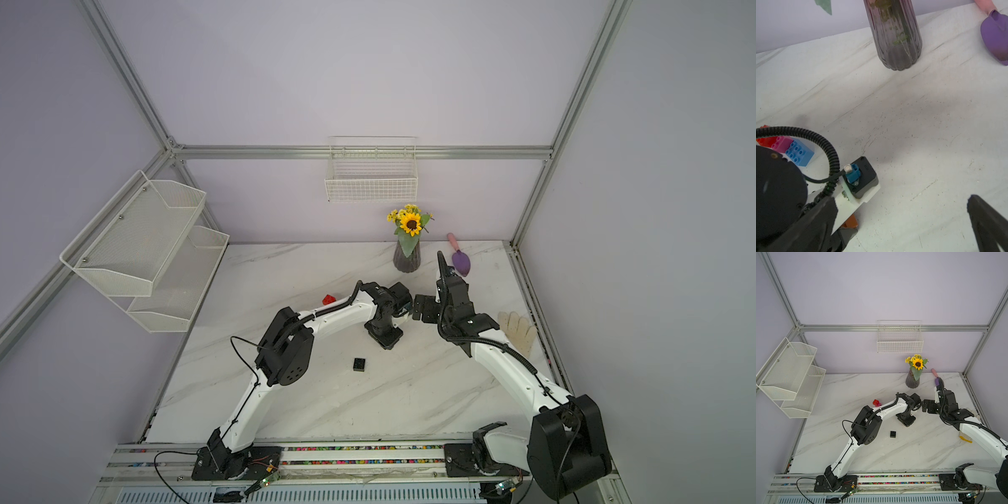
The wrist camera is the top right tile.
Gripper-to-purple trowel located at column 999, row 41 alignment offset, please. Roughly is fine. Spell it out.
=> Right nineteen centimetres and up ten centimetres.
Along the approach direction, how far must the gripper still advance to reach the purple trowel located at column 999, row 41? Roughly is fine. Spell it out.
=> Twenty-five centimetres.
